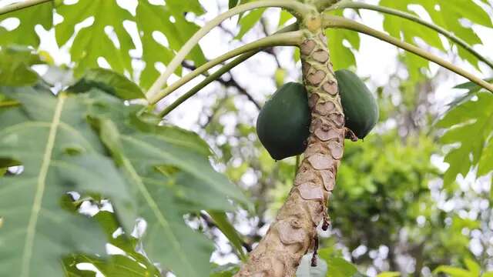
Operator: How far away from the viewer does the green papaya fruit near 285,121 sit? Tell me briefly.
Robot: Approximately 7.6 feet.
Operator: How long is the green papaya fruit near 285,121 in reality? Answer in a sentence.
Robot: I'd guess 0.5 feet.
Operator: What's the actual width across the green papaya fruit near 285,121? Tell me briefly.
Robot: Probably around 0.3 feet.
